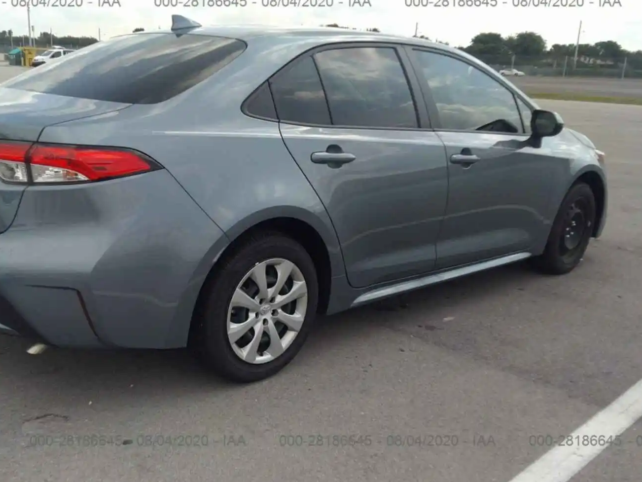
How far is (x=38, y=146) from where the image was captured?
288 cm

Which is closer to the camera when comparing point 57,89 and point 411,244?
point 57,89

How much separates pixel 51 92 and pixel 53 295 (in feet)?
3.51

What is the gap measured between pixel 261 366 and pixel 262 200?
0.80 m

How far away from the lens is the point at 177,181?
305cm

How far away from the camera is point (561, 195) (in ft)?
17.4

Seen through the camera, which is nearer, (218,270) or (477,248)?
(218,270)

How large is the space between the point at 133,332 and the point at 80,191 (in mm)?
623

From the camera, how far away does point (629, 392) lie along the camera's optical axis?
3.77 metres

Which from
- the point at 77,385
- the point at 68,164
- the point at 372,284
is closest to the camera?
the point at 68,164

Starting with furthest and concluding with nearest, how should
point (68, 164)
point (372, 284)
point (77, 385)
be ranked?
point (372, 284) → point (77, 385) → point (68, 164)

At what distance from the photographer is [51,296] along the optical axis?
289 centimetres

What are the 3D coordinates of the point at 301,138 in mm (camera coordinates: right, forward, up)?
(-94, 3527, 470)

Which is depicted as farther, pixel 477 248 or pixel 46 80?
pixel 477 248

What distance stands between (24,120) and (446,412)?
2.19 m

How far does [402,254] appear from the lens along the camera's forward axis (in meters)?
4.14

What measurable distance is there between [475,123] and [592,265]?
204 centimetres

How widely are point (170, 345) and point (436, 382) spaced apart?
133 cm

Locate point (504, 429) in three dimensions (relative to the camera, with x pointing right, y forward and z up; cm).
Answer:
(79, 332, -81)

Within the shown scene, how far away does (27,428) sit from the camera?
3.02m

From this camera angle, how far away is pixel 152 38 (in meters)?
3.96

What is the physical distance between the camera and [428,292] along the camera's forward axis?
508cm

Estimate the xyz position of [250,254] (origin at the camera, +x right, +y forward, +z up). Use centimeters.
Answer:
(-31, 331, -6)
